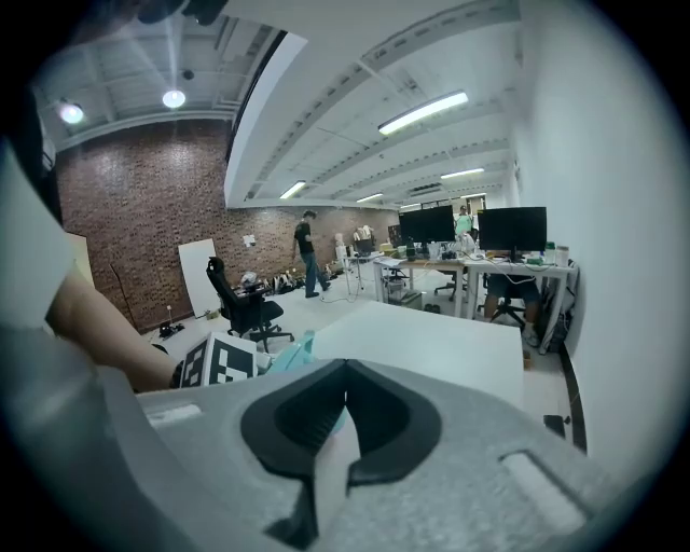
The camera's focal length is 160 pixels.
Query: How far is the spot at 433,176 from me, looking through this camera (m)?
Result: 4.22
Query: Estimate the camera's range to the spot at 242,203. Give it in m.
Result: 3.48
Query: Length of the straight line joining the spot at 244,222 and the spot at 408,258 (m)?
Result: 4.22
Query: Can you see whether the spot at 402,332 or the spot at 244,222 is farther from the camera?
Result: spot at 244,222
